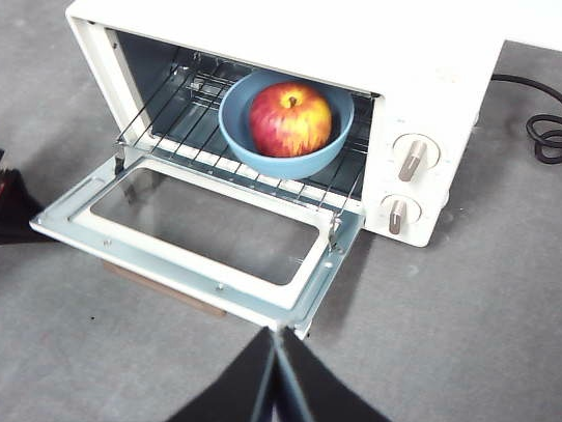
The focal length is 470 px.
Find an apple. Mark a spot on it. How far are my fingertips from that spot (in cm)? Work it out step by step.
Where the fingertips would meet: at (277, 337), depth: about 13.4 cm
Apple: at (288, 114), depth: about 39.6 cm
Ahead = object depth - fingertip depth = 39.6 - 13.4 = 26.2 cm
Right of the fingertips: about 0.9 cm
Down from the fingertips: about -13.8 cm
Total distance = sqrt(ahead^2 + right^2 + down^2) = sqrt(26.2^2 + 0.9^2 + (-13.8)^2) = 29.6 cm
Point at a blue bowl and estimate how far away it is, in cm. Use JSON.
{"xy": [235, 104], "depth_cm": 43.0}
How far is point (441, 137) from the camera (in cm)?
34.3
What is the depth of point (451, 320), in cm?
45.1
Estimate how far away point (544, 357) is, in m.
0.427
